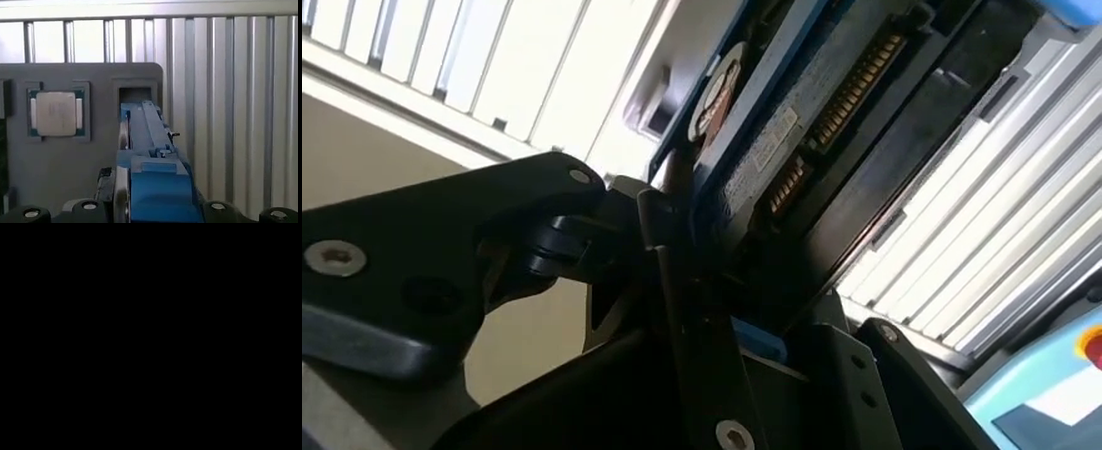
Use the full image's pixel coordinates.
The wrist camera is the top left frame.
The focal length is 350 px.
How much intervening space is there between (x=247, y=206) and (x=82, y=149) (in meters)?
0.179

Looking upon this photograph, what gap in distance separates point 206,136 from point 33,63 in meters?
0.188

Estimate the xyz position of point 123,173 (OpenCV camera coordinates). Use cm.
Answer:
(-0.9, 2.3, 12.8)

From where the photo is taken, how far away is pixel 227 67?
0.351 m

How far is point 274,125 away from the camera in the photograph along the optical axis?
0.362 metres

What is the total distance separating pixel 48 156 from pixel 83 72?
0.297ft

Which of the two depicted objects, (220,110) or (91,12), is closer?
(91,12)

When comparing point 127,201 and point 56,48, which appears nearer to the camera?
point 127,201

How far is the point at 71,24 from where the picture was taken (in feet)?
1.074

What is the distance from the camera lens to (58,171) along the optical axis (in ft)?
1.117

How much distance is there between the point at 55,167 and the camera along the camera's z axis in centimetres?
34.0

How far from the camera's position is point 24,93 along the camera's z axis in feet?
1.052

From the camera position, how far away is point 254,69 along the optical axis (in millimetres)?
352

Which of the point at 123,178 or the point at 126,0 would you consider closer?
the point at 123,178

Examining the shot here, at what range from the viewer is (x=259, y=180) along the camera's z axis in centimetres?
36.9

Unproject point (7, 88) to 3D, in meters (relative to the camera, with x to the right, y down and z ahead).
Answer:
(-0.132, -0.021, 0.309)

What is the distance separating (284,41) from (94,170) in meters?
0.229
